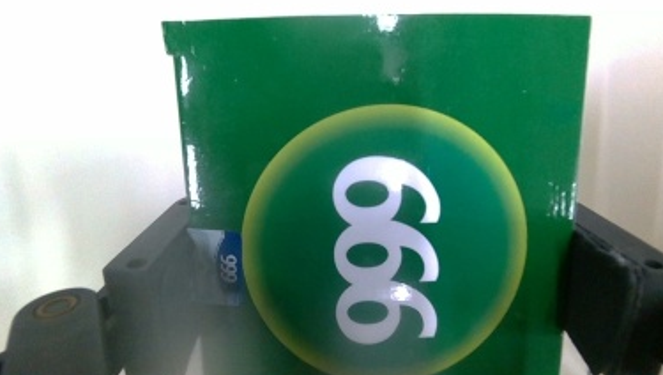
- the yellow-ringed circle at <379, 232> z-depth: 73 millimeters
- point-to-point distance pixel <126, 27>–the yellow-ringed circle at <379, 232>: 187 millimeters
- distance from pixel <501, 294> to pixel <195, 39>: 76 millimeters
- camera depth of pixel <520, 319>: 78 millimeters
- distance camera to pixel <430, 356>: 78 millimeters
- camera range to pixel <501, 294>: 76 millimeters
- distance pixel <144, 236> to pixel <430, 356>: 63 millimeters
